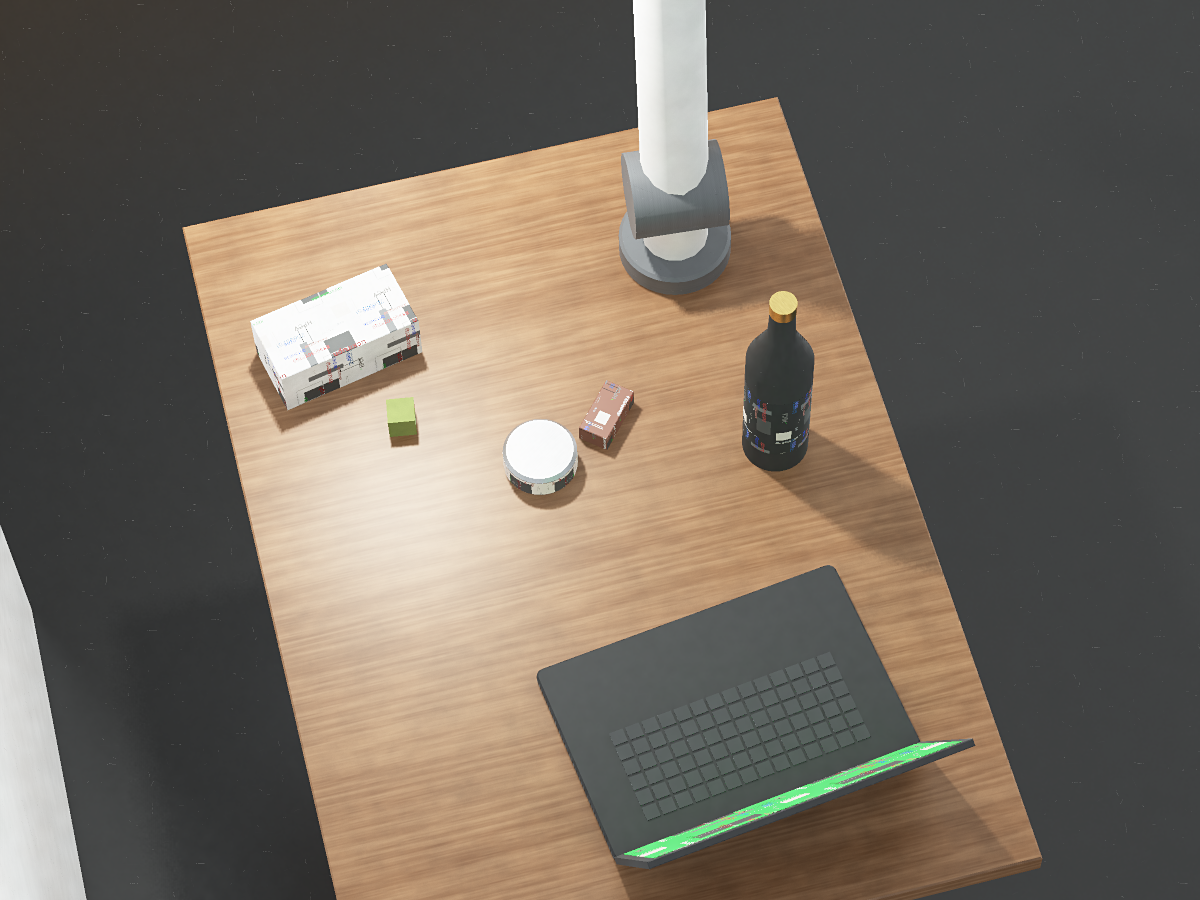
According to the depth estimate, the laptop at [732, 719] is 11.7 ft from the camera.
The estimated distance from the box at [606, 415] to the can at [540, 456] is 0.3 ft.
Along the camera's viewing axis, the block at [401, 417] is 12.3 ft out.
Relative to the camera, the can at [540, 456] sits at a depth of 12.2 ft.
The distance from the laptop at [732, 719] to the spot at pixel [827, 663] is 0.4 ft.
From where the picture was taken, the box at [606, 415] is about 12.3 ft away.
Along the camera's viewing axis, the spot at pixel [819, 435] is 12.3 ft out.
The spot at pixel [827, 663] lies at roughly 11.8 ft from the camera.
